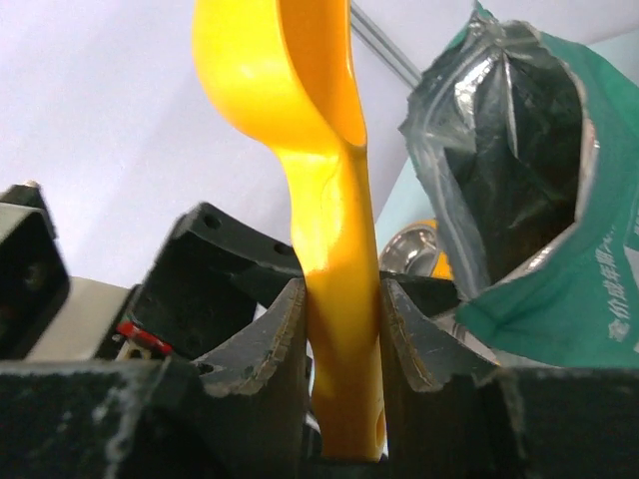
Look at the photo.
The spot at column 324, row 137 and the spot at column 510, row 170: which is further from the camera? The spot at column 510, row 170
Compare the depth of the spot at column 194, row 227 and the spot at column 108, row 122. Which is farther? The spot at column 108, row 122
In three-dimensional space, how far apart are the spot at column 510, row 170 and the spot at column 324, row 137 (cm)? About 19.8 cm
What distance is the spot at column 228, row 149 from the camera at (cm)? About 78.8 cm
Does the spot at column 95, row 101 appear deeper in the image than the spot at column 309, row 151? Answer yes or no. Yes
